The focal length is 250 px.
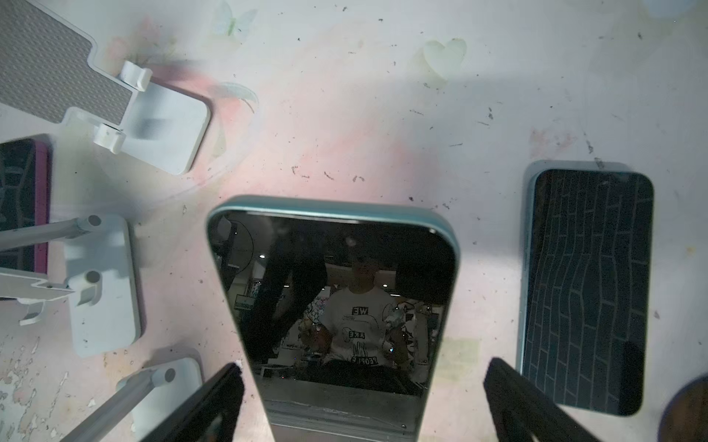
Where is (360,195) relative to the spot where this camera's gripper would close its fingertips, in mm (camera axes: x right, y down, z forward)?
(2, -78, 109)

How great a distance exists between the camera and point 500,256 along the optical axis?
183 mm

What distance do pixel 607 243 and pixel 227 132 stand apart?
305mm

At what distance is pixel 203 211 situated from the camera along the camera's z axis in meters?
0.223

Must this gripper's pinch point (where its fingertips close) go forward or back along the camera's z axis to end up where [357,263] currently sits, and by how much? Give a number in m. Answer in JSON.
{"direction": "back", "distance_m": 0.026}

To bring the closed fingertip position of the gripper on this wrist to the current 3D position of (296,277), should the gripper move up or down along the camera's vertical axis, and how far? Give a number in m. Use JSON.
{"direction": "up", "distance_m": 0.038}

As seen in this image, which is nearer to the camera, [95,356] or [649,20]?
[649,20]

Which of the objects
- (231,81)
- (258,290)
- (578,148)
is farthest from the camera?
(231,81)

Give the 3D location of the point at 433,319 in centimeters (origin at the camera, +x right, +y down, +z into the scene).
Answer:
(2.1, 2.4, 7.2)

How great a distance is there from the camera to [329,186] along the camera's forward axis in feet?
0.681

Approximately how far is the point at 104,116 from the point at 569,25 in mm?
364

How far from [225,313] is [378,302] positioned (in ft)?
0.621

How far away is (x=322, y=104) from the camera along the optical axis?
21.5 cm

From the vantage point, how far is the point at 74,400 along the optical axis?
9.07 inches

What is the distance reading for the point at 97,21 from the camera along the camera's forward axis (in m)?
0.259

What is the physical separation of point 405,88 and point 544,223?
0.142 m

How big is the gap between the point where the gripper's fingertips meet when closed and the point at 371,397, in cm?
1.1

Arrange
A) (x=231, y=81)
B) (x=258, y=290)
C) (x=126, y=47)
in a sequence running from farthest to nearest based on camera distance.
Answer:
(x=126, y=47) → (x=231, y=81) → (x=258, y=290)

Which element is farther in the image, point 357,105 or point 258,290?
point 357,105

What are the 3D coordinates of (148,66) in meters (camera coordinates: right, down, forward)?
(-0.208, -0.152, 0.245)

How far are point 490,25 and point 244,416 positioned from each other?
0.355 metres

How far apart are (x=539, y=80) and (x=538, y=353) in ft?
0.611

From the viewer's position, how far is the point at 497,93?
19.3 cm

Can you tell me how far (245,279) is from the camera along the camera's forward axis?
0.247 feet

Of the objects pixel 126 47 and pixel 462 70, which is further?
pixel 126 47

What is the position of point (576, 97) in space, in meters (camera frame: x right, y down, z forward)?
(0.160, -0.093, 0.185)

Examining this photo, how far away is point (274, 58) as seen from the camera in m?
0.225
